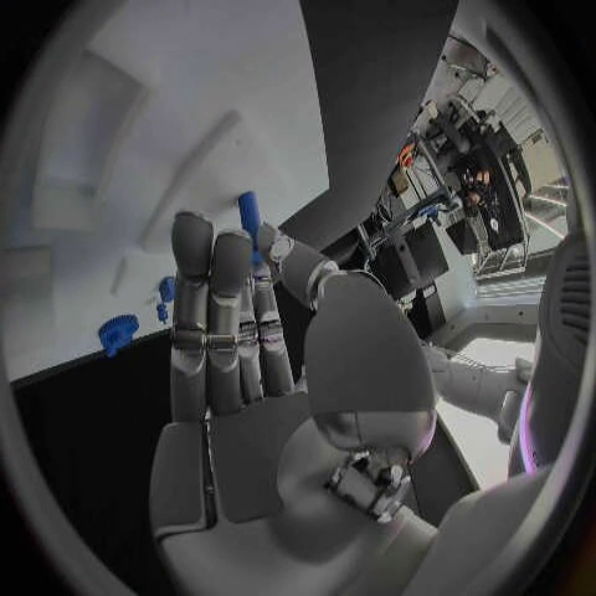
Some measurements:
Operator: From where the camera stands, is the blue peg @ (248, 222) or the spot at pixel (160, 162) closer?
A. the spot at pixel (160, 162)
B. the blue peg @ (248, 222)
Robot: A.
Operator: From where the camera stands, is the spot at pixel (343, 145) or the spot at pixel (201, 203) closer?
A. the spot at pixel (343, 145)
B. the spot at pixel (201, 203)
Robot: B.
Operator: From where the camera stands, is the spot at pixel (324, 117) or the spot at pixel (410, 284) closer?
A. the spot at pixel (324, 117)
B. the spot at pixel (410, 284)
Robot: A.
